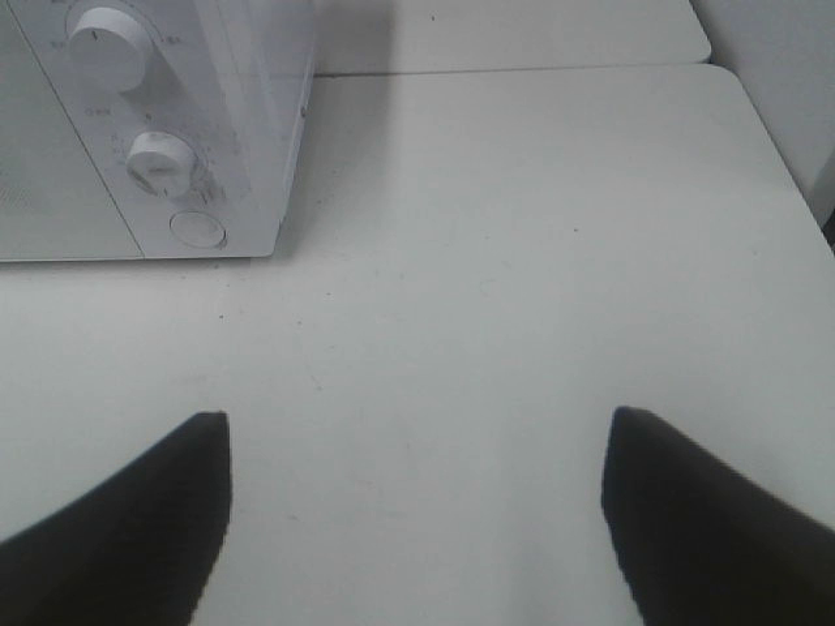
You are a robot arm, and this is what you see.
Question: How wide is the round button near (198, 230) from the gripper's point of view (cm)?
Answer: ~3.5 centimeters

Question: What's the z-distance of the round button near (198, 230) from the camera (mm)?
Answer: ~444 millimeters

